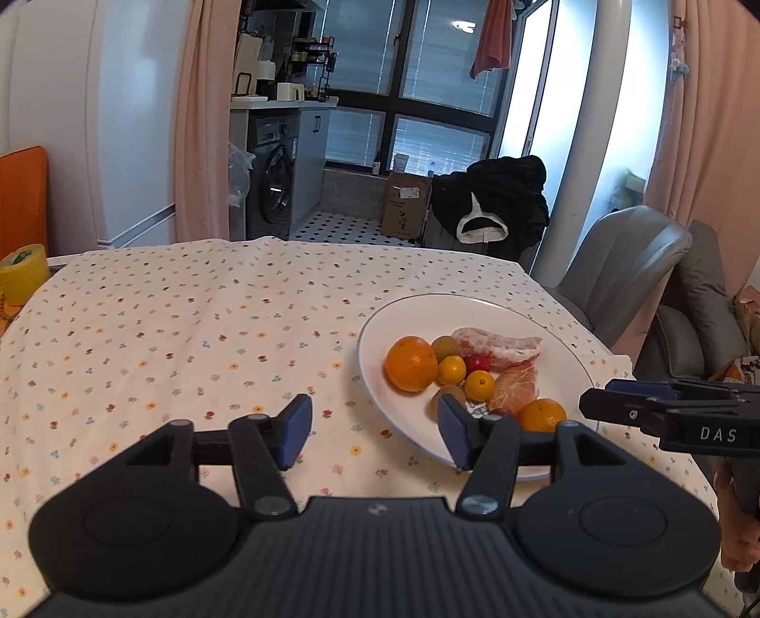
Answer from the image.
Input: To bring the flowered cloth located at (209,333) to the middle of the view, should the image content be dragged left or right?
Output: right
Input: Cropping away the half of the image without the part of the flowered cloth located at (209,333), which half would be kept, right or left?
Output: left
